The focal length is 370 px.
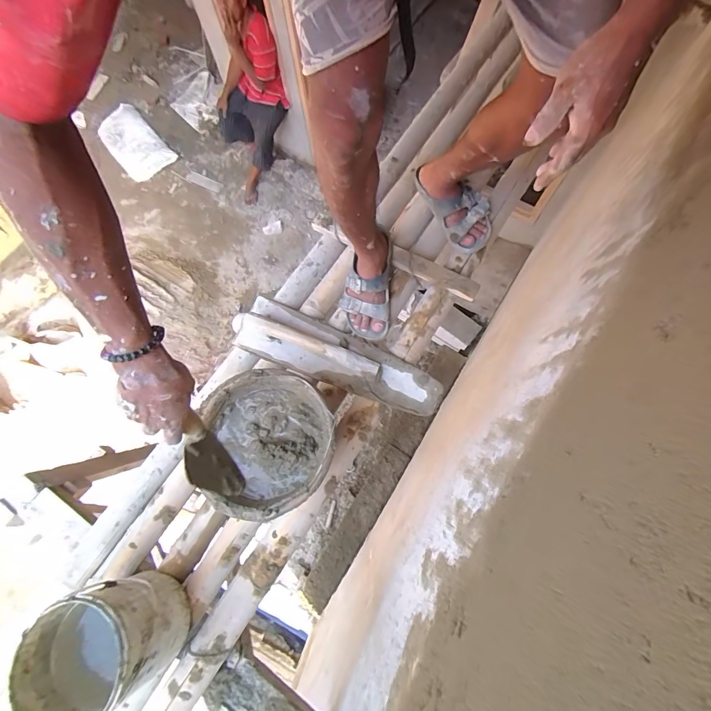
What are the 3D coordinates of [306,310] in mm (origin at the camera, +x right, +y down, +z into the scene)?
(-120, -109, 909)

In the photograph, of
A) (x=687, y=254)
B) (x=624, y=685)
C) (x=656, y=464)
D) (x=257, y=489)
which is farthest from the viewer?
(x=257, y=489)

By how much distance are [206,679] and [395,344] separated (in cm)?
77.6

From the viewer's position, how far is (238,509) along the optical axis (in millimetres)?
636

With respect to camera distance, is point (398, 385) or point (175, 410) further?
point (398, 385)

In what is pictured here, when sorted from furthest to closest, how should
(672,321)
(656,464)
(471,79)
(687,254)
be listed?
1. (471,79)
2. (687,254)
3. (672,321)
4. (656,464)

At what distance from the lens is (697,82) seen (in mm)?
924

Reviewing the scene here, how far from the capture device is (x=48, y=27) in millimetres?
212

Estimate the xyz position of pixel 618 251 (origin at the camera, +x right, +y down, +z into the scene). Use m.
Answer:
(0.529, -0.208, 0.753)

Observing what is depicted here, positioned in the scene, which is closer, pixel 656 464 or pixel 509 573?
pixel 656 464

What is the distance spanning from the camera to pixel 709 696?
18.5cm

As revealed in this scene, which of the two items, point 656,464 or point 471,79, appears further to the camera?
point 471,79

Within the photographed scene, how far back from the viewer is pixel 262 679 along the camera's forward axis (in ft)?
2.634

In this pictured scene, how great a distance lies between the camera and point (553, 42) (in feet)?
1.511

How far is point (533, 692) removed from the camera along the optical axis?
30.0 centimetres

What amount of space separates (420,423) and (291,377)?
7.356ft

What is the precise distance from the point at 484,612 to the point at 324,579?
2467 mm

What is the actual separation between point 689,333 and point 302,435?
1.873ft

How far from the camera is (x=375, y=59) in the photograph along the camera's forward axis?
0.406 meters

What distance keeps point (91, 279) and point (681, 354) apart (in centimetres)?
55.4

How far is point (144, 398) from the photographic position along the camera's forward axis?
41.2cm

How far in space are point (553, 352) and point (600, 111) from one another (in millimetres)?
526

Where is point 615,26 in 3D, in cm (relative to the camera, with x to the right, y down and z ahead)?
(22.3, -28.2, 32.1)
